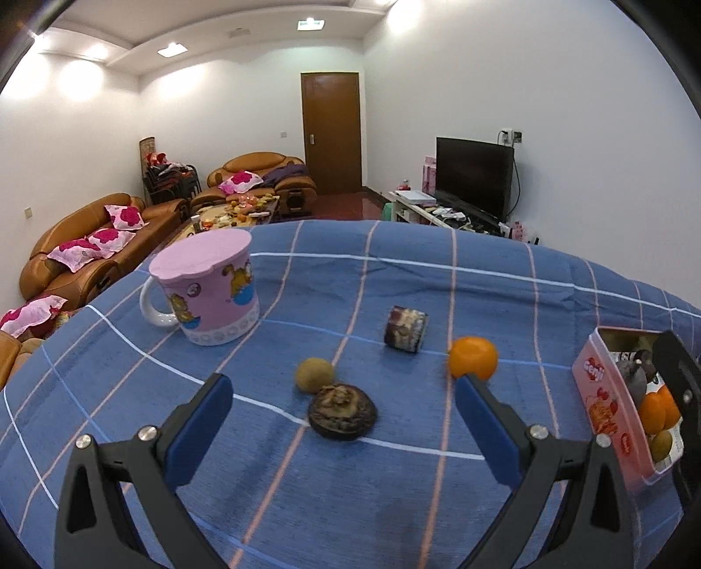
If the dark wrinkled fruit at pixel (342,410) and the pink lidded mug at pixel (208,289) were packed into a tray keeping their left-to-right order from the photo, which end would the pink lidded mug at pixel (208,289) go in, right or left?
left
Sweeping a sheet leftward across the whole view, which ends up covered last: the small yellow-green fruit at pixel (314,374) or the pink lidded mug at pixel (208,289)?
the pink lidded mug
